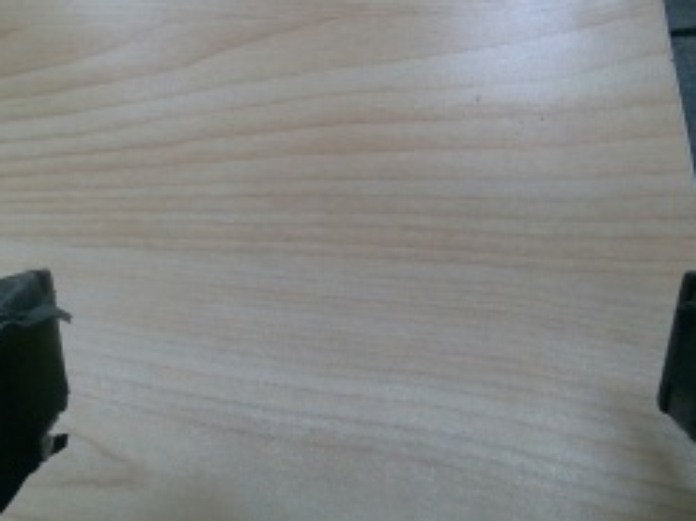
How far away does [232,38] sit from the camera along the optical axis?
17.8 cm

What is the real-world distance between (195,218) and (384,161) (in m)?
0.05

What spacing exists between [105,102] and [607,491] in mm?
154

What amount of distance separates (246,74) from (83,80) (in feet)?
0.17

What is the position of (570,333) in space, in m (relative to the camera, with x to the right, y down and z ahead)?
(0.040, 0.013, 0.114)

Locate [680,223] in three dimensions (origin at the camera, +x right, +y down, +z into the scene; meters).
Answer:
(0.065, -0.007, 0.124)

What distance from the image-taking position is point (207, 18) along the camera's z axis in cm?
18.5

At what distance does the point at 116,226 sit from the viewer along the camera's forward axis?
0.468 ft

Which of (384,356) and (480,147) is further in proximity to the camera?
(480,147)

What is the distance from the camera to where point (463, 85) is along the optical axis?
15.5cm

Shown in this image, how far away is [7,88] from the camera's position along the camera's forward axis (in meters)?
0.18

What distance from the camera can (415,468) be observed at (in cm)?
10.4

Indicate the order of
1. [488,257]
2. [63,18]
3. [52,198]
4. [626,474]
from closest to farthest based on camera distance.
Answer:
[626,474] → [488,257] → [52,198] → [63,18]

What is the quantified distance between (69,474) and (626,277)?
0.363ft

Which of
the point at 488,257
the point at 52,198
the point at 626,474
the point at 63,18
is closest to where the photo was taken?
the point at 626,474

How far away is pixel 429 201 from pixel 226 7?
0.10 meters

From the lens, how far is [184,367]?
12.0 centimetres

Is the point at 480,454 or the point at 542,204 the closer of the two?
the point at 480,454

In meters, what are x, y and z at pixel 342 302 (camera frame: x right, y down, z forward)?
(-0.001, 0.008, 0.124)

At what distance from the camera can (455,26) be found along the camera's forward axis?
0.17 meters

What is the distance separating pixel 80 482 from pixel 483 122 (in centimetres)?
11.5

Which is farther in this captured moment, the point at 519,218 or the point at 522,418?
the point at 519,218

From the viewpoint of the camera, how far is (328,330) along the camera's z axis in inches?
4.74
